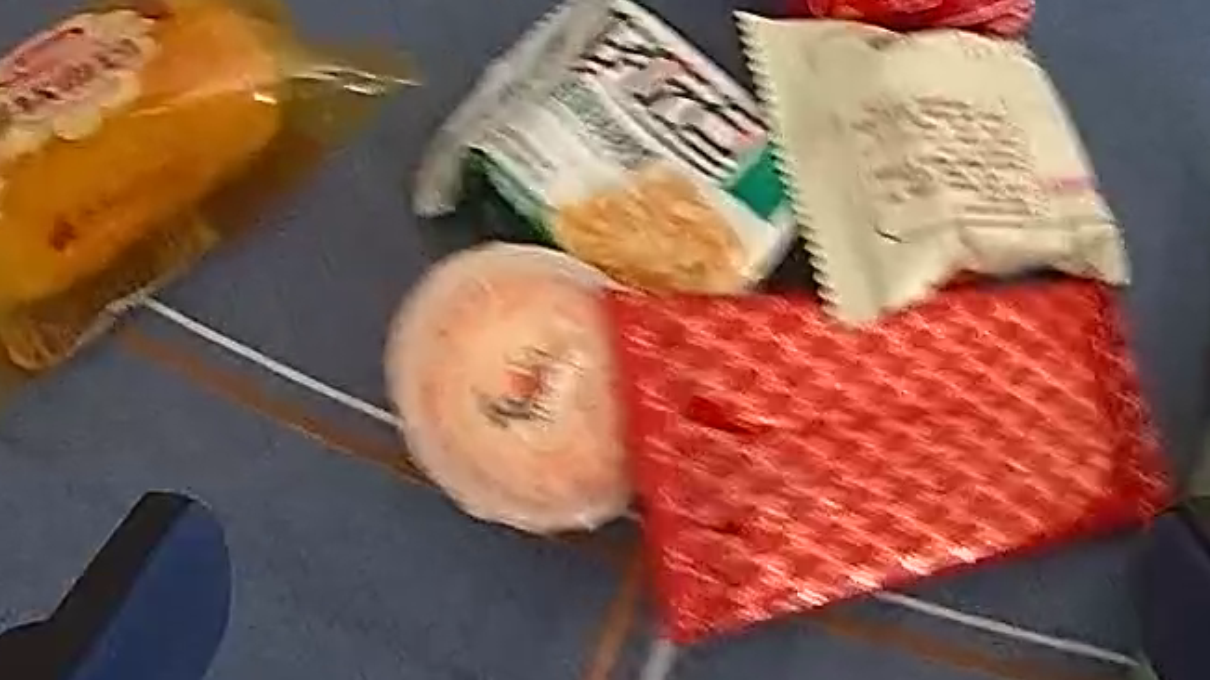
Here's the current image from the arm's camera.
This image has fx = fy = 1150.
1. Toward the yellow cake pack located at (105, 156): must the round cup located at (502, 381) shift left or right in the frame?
left
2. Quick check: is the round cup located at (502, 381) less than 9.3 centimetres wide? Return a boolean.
true
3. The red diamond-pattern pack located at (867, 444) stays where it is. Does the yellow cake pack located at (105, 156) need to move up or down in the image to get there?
down
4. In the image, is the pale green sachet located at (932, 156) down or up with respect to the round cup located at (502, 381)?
up
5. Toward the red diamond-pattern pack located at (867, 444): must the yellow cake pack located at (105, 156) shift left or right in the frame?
right
